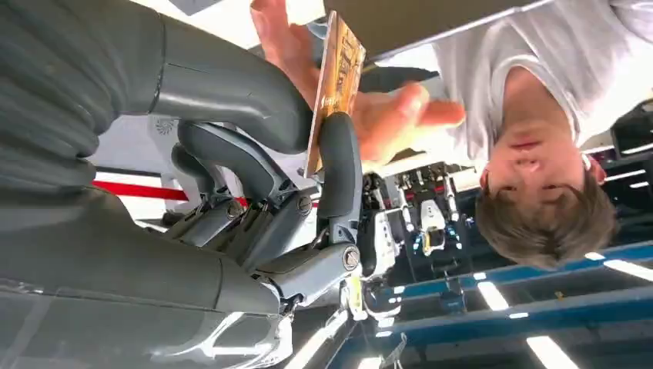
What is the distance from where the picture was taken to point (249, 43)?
60.1cm

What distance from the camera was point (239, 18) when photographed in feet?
1.73

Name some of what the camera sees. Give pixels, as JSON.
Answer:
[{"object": "card", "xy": [333, 84]}]

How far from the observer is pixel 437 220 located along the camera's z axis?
3.97m

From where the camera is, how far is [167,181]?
394.7 centimetres

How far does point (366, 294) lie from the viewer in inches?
81.05
